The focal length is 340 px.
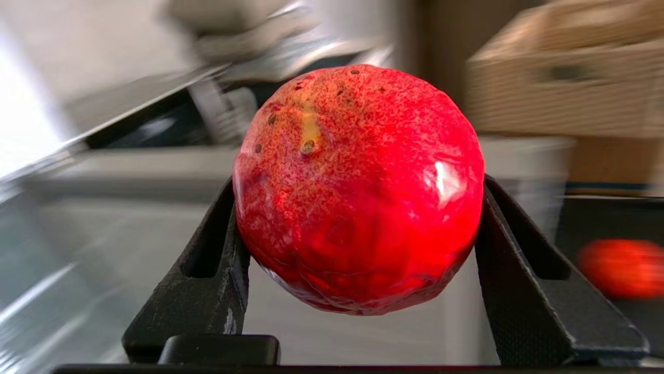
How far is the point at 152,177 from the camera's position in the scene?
333mm

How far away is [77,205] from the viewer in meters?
0.412

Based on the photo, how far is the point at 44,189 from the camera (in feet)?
1.378

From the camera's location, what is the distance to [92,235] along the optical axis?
0.440m

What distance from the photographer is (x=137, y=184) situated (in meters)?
0.346

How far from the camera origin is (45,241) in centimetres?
48.7

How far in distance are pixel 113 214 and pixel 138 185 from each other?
83 millimetres

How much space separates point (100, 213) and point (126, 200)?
65 mm

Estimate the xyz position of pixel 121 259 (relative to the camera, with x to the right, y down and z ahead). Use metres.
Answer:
(-0.287, 0.098, 0.450)

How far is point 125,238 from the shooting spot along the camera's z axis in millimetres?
415

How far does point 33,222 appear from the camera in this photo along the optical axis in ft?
1.548

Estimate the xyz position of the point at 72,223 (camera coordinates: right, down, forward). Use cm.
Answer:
(-34.7, 4.8, 44.0)

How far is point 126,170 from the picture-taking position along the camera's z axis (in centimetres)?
34.8

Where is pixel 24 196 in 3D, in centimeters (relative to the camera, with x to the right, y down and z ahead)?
(-42.3, 1.2, 45.3)
